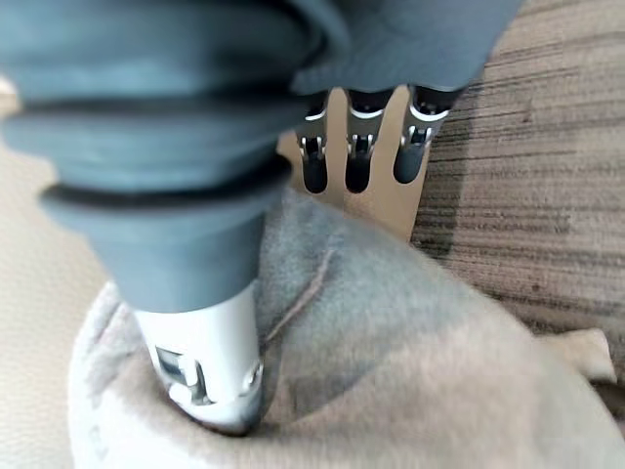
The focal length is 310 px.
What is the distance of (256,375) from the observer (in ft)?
0.248

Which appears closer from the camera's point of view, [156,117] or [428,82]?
[156,117]

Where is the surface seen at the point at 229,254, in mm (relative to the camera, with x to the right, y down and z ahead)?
(-12, 1, 54)

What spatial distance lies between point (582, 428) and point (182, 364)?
0.133m

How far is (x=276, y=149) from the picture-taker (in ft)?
0.193

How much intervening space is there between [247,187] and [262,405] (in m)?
0.060

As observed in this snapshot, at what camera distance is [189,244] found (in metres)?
0.050

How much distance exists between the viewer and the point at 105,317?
0.303 feet

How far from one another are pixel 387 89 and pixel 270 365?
89 millimetres

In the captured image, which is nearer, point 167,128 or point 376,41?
point 167,128

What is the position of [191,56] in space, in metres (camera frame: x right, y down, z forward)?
(-0.013, -0.025, 0.040)

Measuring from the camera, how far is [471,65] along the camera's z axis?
75 millimetres

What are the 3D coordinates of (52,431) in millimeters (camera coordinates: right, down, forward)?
(-83, 62, 107)

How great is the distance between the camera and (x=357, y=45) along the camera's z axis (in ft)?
0.205

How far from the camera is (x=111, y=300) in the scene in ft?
0.309

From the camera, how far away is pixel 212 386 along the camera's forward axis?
0.068 m

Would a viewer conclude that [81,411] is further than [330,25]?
Yes

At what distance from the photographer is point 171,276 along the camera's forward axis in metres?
0.052

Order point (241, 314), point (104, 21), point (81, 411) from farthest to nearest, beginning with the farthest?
point (81, 411) → point (241, 314) → point (104, 21)

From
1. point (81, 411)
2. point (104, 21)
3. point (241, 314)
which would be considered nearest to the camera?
point (104, 21)

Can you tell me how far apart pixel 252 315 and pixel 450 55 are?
0.239 feet
